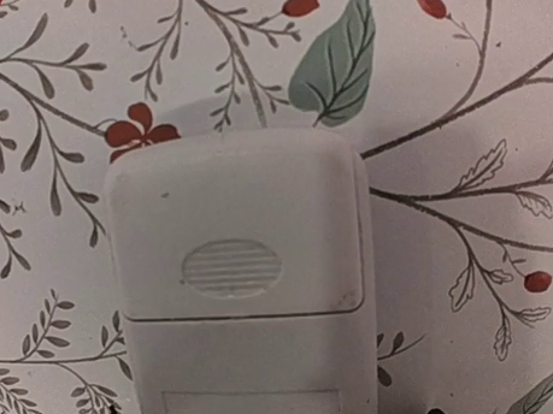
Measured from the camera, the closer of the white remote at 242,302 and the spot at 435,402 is the white remote at 242,302.
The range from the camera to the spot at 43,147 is 9.6 cm.
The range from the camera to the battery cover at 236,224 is 7.1 cm.
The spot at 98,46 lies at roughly 9.3 cm from the camera.
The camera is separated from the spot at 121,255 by 7.6 cm.
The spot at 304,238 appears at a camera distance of 7.0 cm.
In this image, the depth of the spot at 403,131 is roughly 8.8 cm.
